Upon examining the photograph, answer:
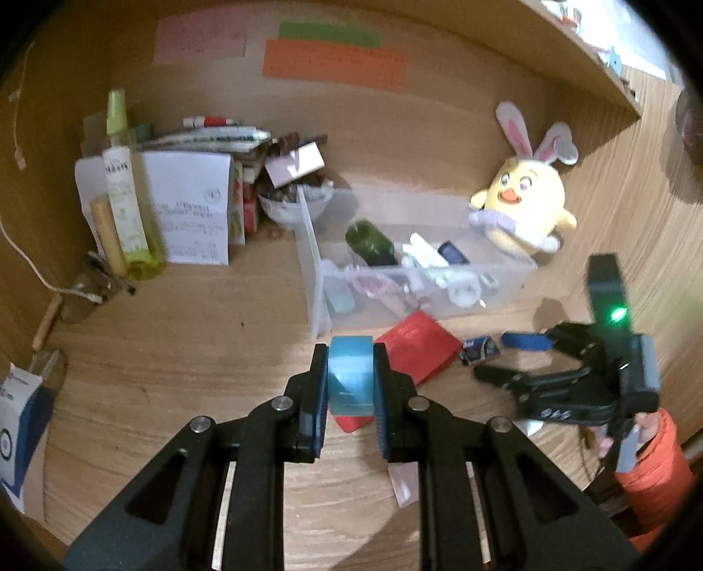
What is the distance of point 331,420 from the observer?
18.4 centimetres

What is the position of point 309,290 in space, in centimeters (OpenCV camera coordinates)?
(-3.7, 0.5, 23.5)

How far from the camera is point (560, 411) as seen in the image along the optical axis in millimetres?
132

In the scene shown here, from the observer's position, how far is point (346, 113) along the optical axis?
0.343 meters

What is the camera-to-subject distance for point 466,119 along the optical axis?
0.369 metres

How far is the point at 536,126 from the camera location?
376 millimetres

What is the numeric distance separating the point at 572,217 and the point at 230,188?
18.26 inches

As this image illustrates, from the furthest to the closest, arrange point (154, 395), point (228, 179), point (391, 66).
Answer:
1. point (391, 66)
2. point (228, 179)
3. point (154, 395)

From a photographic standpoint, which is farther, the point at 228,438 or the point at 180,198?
the point at 180,198

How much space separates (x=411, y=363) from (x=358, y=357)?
107mm

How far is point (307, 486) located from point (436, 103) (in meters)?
0.500

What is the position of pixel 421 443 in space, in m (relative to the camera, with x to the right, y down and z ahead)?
(0.020, 0.045, 0.066)

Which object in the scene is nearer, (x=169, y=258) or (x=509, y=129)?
(x=169, y=258)

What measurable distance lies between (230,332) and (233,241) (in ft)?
0.479

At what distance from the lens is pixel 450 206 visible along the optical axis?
368 mm

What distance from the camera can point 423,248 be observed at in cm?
34.5

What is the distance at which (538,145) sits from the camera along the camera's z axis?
405 millimetres

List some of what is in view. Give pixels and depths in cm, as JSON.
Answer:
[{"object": "bowl", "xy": [284, 211], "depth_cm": 32.4}, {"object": "blue tape roll", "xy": [351, 380], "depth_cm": 10.4}, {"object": "pack", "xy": [479, 349], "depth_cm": 24.6}]
